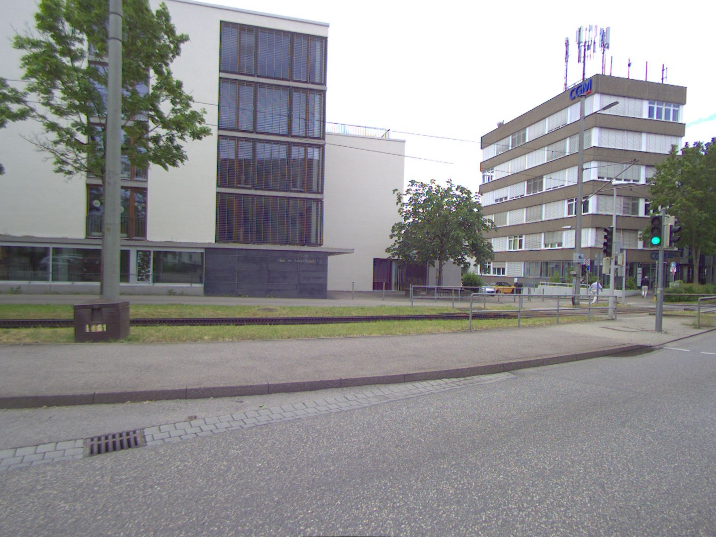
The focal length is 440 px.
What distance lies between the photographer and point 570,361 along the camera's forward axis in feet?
26.1

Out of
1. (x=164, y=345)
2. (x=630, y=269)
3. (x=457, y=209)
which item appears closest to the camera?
(x=164, y=345)

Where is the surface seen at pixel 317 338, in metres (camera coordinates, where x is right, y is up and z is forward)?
(-0.79, -1.32, 8.56)

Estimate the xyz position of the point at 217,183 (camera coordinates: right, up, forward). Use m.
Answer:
(-6.95, 4.03, 21.65)

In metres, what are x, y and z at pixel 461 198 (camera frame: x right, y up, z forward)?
(6.34, 4.17, 27.34)

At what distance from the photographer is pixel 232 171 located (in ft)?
71.6

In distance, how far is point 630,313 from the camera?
60.7ft

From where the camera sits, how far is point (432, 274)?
34.3m

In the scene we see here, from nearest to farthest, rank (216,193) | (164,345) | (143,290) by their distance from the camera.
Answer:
(164,345), (143,290), (216,193)

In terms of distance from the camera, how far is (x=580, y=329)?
1206cm

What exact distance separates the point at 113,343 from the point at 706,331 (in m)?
15.1

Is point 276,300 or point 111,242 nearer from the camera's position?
point 111,242

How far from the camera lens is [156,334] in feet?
27.3

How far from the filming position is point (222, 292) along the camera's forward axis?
20.4 m

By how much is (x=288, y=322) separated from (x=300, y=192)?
12433 mm

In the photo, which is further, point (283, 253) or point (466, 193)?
point (466, 193)

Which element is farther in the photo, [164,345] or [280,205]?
[280,205]

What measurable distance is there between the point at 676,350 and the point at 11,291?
21618 mm

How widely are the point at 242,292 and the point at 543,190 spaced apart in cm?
4347

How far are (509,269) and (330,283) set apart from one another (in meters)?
35.1

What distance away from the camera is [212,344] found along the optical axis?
767 cm

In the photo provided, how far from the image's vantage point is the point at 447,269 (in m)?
34.6

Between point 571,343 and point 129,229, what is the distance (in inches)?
763
